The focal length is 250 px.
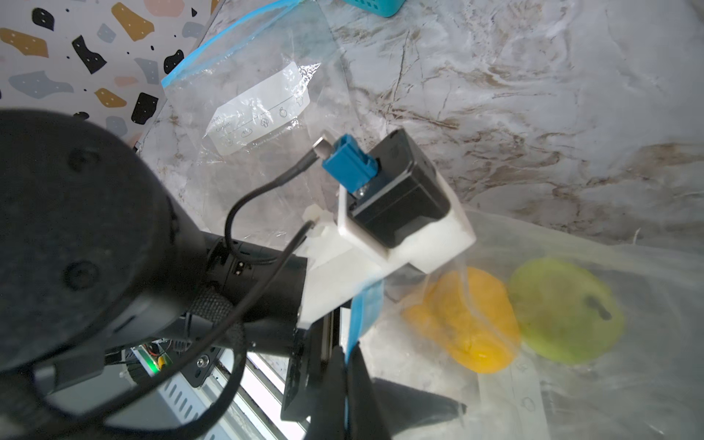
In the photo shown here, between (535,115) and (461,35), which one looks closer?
(535,115)

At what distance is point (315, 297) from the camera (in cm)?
13.1

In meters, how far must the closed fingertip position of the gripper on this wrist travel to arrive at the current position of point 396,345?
0.18

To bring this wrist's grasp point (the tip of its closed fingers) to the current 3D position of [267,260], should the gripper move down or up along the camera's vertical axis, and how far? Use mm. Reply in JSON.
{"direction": "up", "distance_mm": 28}

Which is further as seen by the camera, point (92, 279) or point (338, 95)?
point (338, 95)

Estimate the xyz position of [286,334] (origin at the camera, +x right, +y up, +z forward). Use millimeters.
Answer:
(-33, -58, 133)

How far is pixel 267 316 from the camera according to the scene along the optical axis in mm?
131

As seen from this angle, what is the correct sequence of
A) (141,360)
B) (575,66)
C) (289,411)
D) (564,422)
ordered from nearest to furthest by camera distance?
(289,411) < (564,422) < (575,66) < (141,360)

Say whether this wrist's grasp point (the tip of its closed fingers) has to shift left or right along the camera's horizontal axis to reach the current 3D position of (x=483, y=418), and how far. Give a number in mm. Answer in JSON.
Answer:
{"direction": "right", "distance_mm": 123}

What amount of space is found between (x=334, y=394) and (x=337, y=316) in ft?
0.22

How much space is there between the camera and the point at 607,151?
9.10 inches

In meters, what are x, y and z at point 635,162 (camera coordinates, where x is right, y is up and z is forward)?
(0.263, 0.047, 0.224)

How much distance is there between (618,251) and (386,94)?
10.63 inches

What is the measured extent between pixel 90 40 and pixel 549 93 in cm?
62.8

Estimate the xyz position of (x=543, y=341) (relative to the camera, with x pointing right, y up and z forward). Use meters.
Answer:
(0.174, -0.101, 0.217)

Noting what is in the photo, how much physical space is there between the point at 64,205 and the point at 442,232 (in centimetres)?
11.5

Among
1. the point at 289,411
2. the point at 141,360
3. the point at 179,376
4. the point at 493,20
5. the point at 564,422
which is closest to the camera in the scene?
the point at 289,411

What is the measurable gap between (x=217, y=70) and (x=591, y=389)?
0.57m

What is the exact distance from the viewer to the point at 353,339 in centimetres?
9.3

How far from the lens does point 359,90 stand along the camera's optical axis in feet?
1.03

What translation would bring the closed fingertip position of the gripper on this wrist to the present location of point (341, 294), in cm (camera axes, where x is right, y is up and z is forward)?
(-0.4, 1.4, 3.2)

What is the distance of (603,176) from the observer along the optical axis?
0.750ft

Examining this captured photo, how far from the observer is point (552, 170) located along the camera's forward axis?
0.791ft

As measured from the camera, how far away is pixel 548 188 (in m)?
0.24

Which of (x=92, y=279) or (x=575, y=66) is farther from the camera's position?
(x=575, y=66)

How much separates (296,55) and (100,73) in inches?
13.08

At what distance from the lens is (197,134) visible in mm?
382
